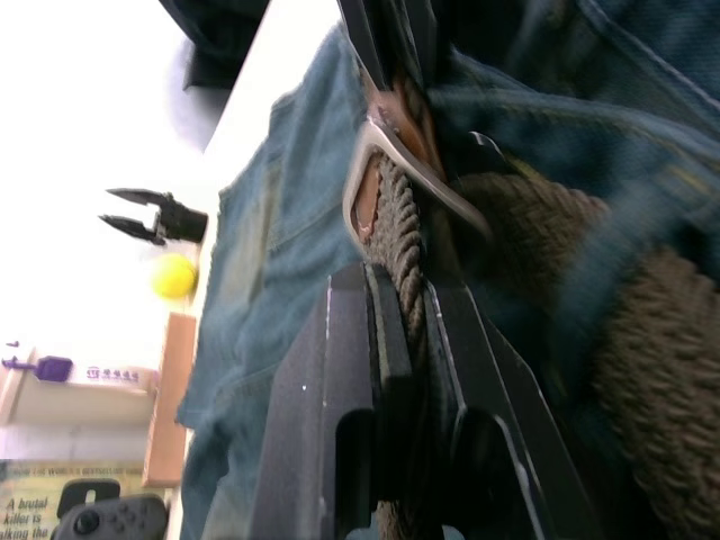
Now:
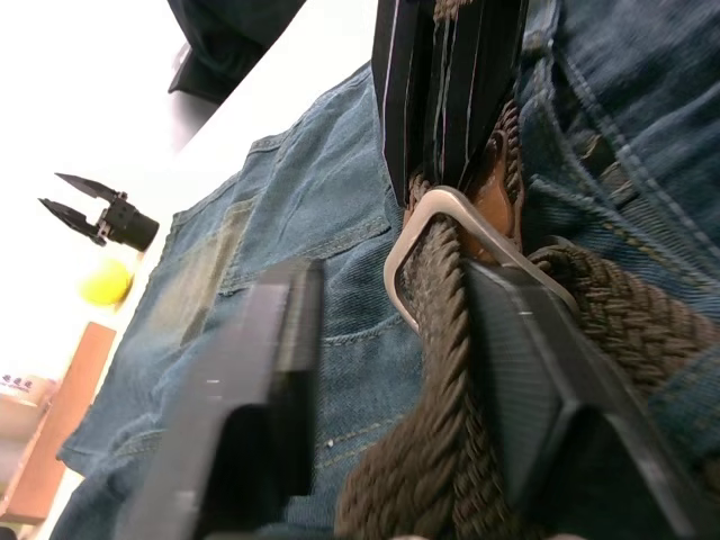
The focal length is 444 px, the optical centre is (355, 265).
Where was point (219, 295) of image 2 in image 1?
[270, 252]
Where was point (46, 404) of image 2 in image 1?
[154, 389]
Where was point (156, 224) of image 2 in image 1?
[205, 216]
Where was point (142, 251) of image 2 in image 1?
[199, 243]
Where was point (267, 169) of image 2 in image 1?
[288, 125]
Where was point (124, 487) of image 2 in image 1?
[228, 430]
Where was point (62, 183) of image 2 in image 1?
[115, 199]
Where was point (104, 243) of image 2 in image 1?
[164, 243]
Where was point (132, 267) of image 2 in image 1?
[194, 260]
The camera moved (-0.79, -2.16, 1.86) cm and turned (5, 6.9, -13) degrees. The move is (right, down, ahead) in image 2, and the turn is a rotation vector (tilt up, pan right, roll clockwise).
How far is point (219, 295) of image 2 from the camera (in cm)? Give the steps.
Match in image 1: (270, 252)
Lens distortion: small
Without the rotation = (270, 252) rotated by (-5, -6.9, 13) degrees = (214, 265)
Parallax in y = 265 − 295 = -30 px
Pixels from centre = 265 − 265 = 0 px
Depth = (focal length × move down − pixels from centre × move ahead) / parallax = (444 × (-2.16) − 0 × 1.86) / (-30) = (-959.04 − 0) / (-30) = -959.04 / (-30) = 32.0 cm
